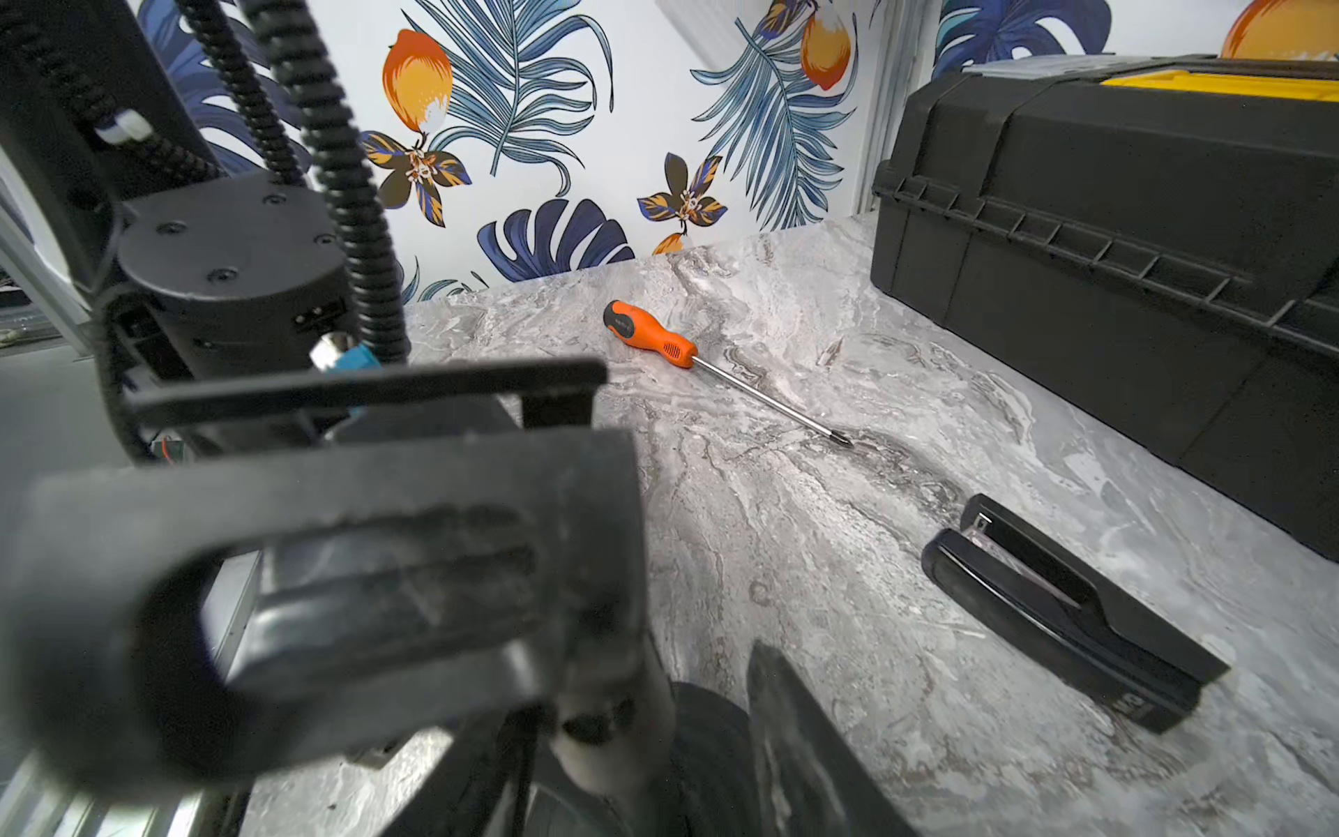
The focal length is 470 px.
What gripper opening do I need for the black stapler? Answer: 4.8 centimetres
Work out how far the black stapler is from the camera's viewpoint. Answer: 22.0 centimetres
